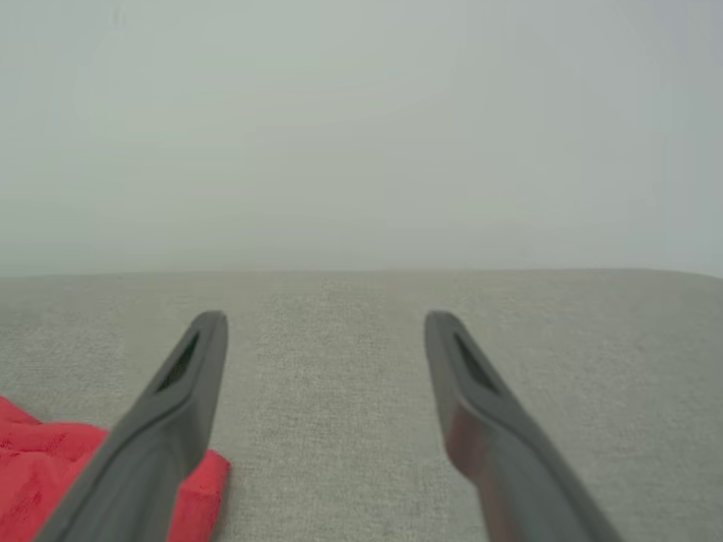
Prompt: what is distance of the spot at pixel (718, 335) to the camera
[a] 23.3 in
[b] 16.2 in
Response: b

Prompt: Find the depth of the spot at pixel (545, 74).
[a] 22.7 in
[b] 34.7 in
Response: a

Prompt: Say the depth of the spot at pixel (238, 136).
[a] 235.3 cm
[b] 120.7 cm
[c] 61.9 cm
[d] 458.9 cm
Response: c

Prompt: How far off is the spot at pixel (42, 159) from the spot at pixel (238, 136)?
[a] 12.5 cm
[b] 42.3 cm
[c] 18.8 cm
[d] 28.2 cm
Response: d

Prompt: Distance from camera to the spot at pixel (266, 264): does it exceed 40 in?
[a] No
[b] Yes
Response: a

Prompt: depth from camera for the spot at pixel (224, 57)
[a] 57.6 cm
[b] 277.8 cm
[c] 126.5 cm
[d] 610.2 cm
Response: a

